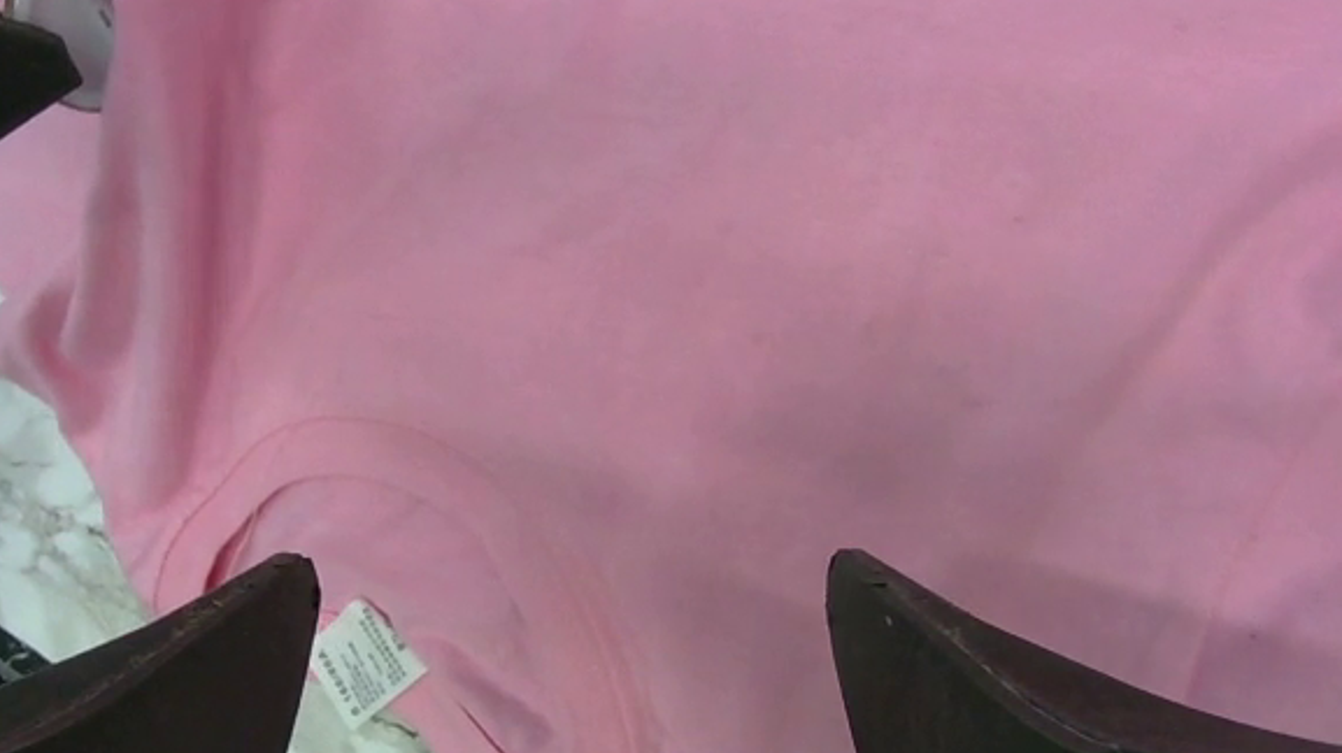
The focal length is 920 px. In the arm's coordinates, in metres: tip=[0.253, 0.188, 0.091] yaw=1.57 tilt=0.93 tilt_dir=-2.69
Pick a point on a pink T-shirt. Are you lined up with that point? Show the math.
Pink T-shirt: pixel (559, 263)
Going straight down, the gripper lands at: (737, 517)
Offset right in the image: about -0.046 m
Offset up in the image: about 0.061 m
Image right, in the arm's axes = (cos(yaw), sin(yaw)) = (cos(1.57), sin(1.57)) = (0.001, 1.000)
Image up, in the arm's axes = (-sin(yaw), cos(yaw)) = (-1.000, 0.001)
Move = offset right * image right + offset up * image up = -0.046 * (0.001, 1.000) + 0.061 * (-1.000, 0.001) = (-0.061, -0.046) m
Goal = tip + move = (0.253, 0.188) + (-0.061, -0.046) = (0.192, 0.142) m
Distance to move = sqrt((-0.061)^2 + (-0.046)^2) = 0.076 m
Lined up (within 0.02 m)? 0.076 >= 0.02, so no
